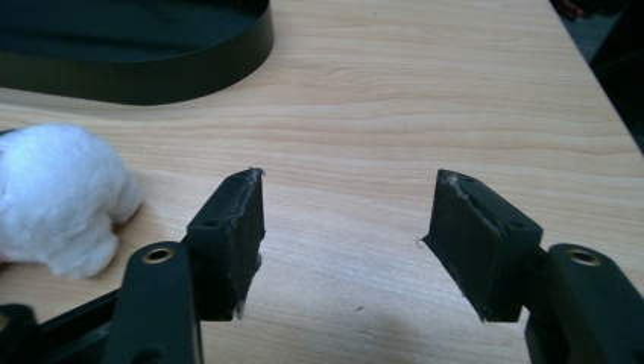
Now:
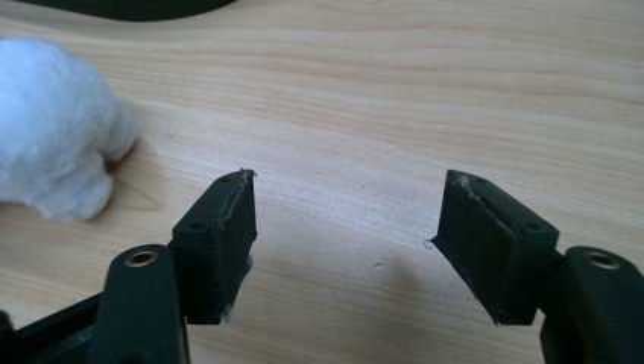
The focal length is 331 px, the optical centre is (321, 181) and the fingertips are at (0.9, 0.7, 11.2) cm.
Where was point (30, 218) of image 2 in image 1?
[40, 278]
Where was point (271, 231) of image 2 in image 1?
[259, 281]
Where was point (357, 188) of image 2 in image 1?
[339, 239]
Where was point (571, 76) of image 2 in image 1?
[528, 132]
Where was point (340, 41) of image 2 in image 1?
[322, 113]
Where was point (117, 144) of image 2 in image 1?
[124, 207]
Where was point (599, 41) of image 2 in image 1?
[549, 102]
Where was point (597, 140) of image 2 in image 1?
[556, 185]
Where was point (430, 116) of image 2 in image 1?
[404, 171]
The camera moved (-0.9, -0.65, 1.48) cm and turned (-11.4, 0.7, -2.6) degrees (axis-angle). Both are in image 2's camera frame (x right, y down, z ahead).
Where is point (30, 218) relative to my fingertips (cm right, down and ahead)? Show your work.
Match in image 1: (40, 278)
Lens distortion: small
With the camera's turn undone = (40, 278) rotated by (11.4, -0.7, 2.6) degrees = (40, 198)
Parallax in y = 198 - 218 = -20 px
Pixels from centre = 198 - 181 = 17 px
Depth = (focal length × move down - pixels from centre × move ahead) / parallax = (331 × (-0.65) - 17 × 1.48) / (-20) = (-215.15 - 25.16) / (-20) = -240.31 / (-20) = 12.0 cm
Right of the camera = (x - centre x) × depth / focal length = (30 - 321) × 12.0 / 331 = -10.5 cm
Down from the camera = (y - centre y) × depth / focal length = (218 - 181) × 12.0 / 331 = 1.3 cm
From the fingertips = (right, down, depth) - fingertips = (-10.5, 1.3, 12.0) - (0.9, 0.7, 11.2) = (-11.4, 0.6, 0.8) cm
Would the fingertips close on that exact spot? no
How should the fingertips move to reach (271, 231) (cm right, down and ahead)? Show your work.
Match in image 1: (259, 281)
Lens distortion: small
With the camera's turn undone = (259, 281) rotated by (11.4, -0.7, 2.6) degrees = (254, 210)
Parallax in y = 210 - 231 = -21 px
Pixels from centre = 210 - 181 = 29 px
Depth = (focal length × move down - pixels from centre × move ahead) / parallax = (331 × (-0.65) - 29 × 1.48) / (-21) = (-215.15 - 42.92) / (-21) = -258.07 / (-21) = 12.3 cm
Right of the camera = (x - centre x) × depth / focal length = (271 - 321) × 12.3 / 331 = -1.9 cm
Down from the camera = (y - centre y) × depth / focal length = (231 - 181) × 12.3 / 331 = 1.9 cm
From the fingertips = (right, down, depth) - fingertips = (-1.9, 1.9, 12.3) - (0.9, 0.7, 11.2) = (-2.8, 1.2, 1.1) cm
Would the fingertips close on that exact spot? maybe
